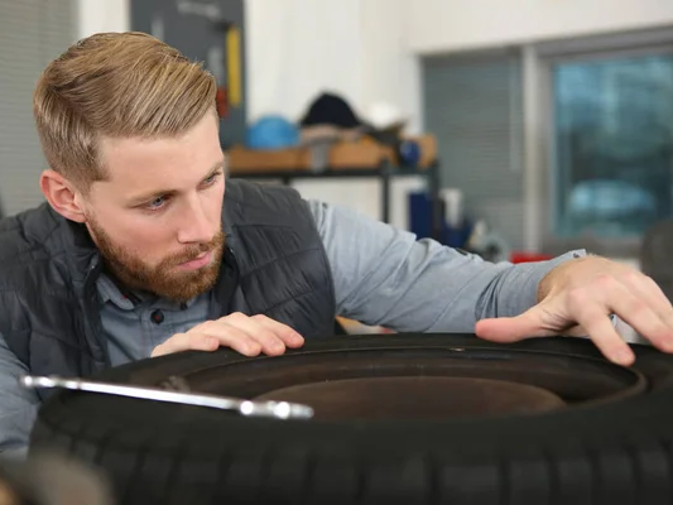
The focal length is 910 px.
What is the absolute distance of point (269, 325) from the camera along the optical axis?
0.90 m

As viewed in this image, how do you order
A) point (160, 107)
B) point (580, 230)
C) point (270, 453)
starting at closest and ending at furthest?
point (270, 453)
point (160, 107)
point (580, 230)

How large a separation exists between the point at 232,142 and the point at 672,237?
184cm

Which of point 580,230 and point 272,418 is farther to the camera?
point 580,230

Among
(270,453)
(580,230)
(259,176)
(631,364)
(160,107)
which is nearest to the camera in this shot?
(270,453)

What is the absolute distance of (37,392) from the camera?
1185mm

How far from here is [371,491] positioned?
0.49m

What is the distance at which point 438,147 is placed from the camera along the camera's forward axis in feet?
15.8

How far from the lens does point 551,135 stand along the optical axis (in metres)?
4.62

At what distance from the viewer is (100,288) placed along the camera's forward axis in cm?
128

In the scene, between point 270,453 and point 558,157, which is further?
point 558,157

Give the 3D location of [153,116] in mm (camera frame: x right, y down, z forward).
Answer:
(-231, -171, 1150)

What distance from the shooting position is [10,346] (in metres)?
1.22

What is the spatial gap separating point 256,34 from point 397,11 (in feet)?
3.23

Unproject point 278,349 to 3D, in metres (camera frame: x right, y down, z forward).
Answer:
(-0.05, 0.09, 0.86)

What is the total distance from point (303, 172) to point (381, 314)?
2.45 metres

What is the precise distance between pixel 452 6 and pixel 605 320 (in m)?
4.01

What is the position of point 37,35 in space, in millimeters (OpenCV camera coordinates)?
(-1043, -754, 3169)

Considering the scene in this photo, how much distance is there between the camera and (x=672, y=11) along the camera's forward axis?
4185mm

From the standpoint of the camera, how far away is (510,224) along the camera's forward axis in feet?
15.3

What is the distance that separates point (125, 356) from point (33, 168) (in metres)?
2.06

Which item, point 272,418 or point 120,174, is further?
point 120,174

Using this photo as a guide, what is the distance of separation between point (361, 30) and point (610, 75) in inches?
48.9
